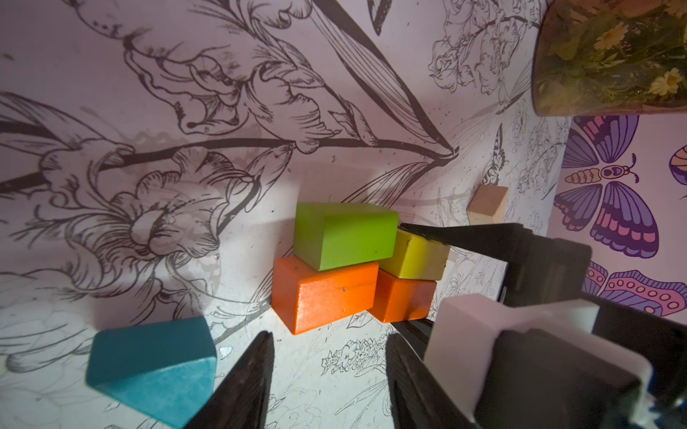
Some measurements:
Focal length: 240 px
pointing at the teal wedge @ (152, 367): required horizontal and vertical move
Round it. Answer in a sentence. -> That's 0.07 meters to the left and 0.00 meters down.
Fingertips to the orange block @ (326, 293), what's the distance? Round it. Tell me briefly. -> Approximately 0.04 meters.
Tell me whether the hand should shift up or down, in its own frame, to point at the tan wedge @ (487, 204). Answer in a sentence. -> In the end effector's frame, pointing straight at the tan wedge @ (487, 204) requires the gripper to move down.
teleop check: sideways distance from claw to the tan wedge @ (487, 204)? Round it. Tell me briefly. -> Estimate: 0.18 meters to the right.
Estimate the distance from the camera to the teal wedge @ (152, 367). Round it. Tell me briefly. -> Maybe 0.09 meters.
